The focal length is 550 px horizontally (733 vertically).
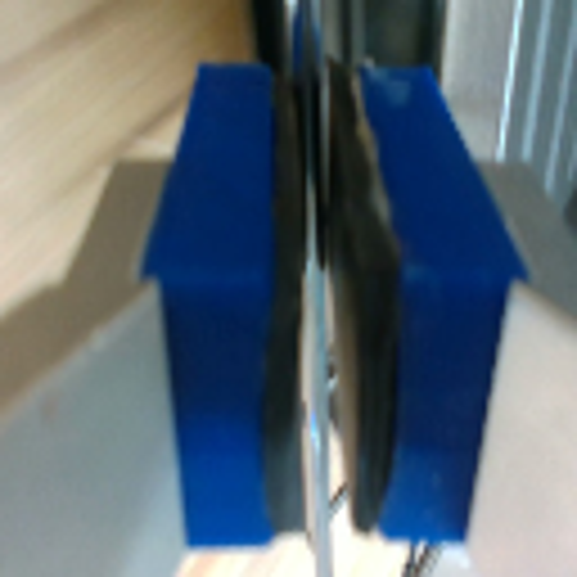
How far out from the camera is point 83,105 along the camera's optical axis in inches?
6.10

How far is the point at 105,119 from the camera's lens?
0.530 ft

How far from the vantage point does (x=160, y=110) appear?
6.90 inches

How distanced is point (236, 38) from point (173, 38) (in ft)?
0.088

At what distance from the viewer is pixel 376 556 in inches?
18.81

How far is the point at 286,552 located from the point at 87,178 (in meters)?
0.230

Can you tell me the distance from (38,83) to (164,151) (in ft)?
0.144

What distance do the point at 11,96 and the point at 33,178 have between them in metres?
0.017

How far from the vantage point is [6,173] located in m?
0.143

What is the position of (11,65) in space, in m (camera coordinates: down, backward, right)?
(-0.041, -0.137, -0.068)

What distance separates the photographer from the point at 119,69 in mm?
161

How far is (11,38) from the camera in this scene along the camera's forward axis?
0.445 ft

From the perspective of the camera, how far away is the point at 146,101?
171 mm

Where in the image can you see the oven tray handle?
[322, 480]

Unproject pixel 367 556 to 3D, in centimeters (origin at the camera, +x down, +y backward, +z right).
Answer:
(16.5, -45.8, 6.4)
